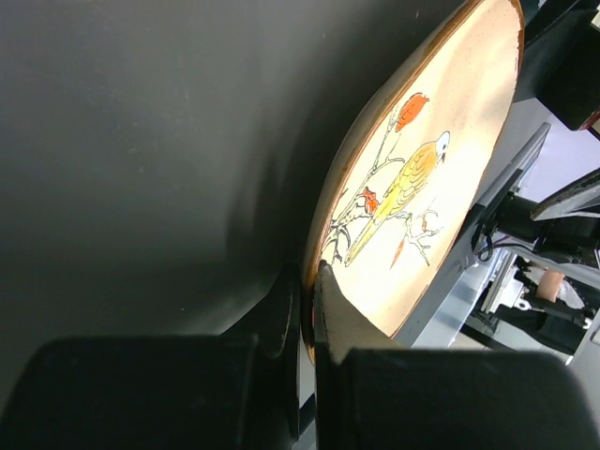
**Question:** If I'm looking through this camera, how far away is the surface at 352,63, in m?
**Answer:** approx. 0.128 metres

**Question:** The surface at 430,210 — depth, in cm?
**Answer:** approx. 24.2 centimetres

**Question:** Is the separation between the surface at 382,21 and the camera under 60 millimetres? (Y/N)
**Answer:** N

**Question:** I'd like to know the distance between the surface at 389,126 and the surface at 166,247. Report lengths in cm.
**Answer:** approx. 10.0 centimetres

